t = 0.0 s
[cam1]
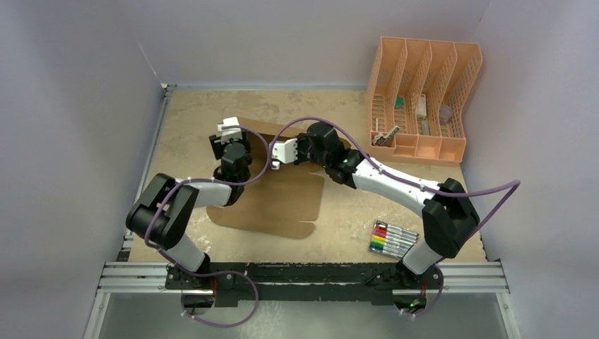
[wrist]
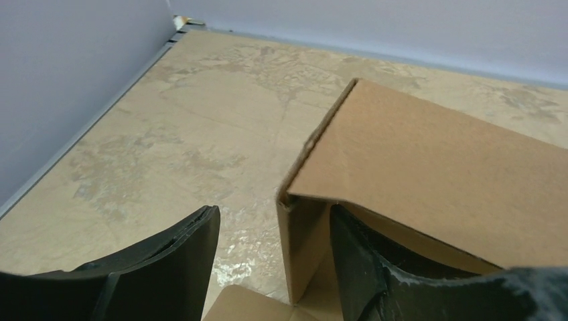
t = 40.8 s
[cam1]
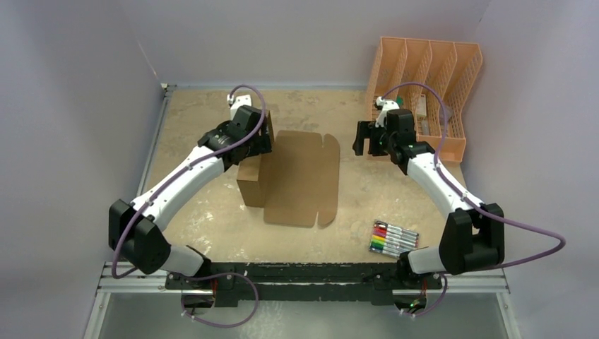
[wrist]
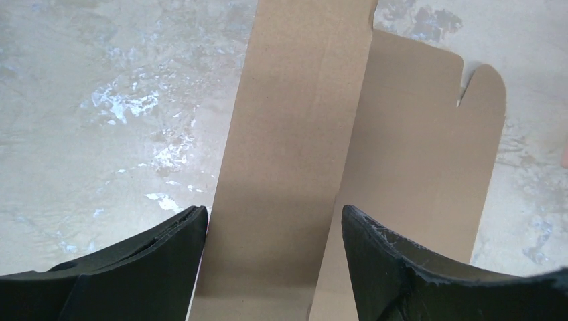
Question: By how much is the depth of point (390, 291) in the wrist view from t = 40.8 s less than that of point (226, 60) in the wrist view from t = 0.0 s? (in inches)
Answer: 13.7 in

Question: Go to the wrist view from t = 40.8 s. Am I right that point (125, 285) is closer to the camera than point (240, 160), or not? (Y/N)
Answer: Y

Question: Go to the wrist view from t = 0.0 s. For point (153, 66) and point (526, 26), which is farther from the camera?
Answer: point (153, 66)

